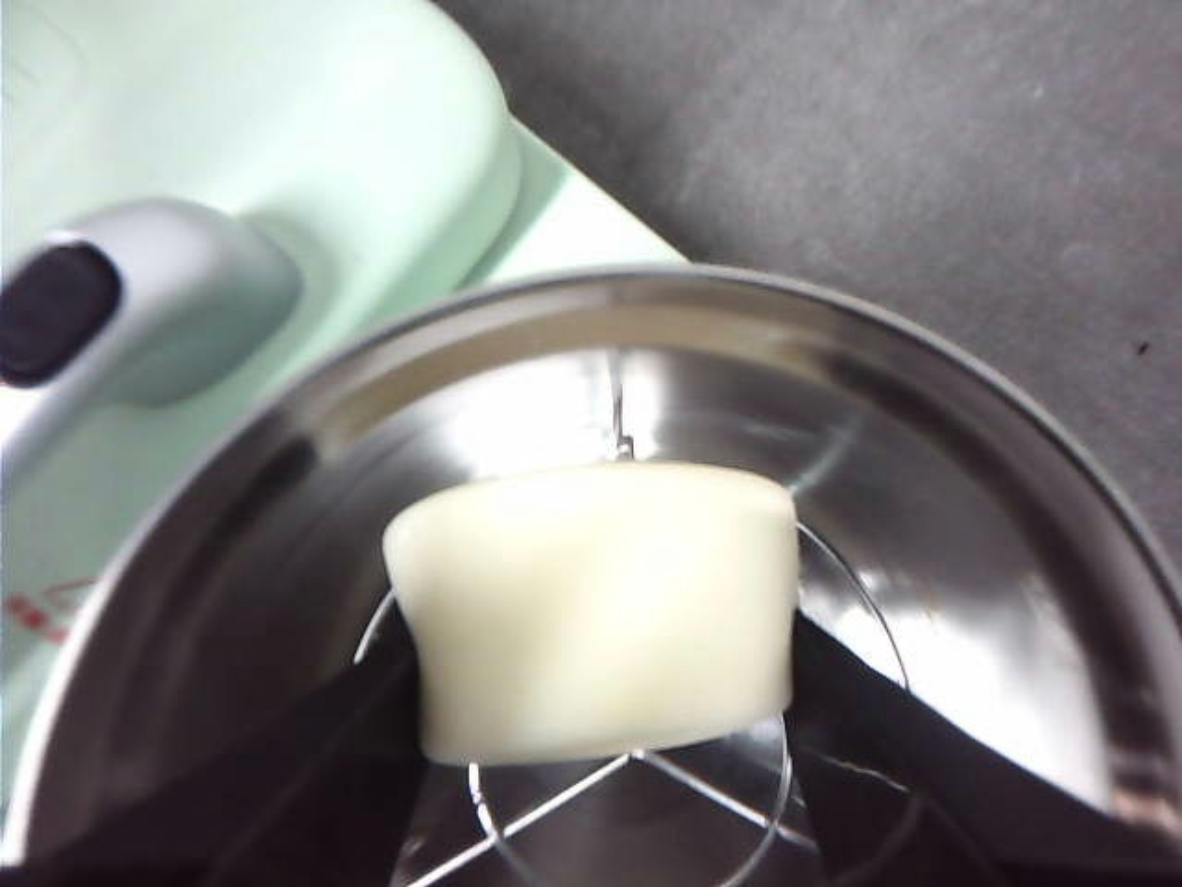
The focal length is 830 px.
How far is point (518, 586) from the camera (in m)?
0.101
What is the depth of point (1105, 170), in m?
0.262
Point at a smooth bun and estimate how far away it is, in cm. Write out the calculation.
Location: (595, 610)
Edges: (411, 637), (799, 581)
Size in the image = √((799 − 411)² + (637 − 581)²) = 392 px
True size ≈ 5.1 cm
Distance = focal length × true size ÷ size in the image = 830 × 5.1 ÷ 392 = 10.8 cm
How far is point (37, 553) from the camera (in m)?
0.151
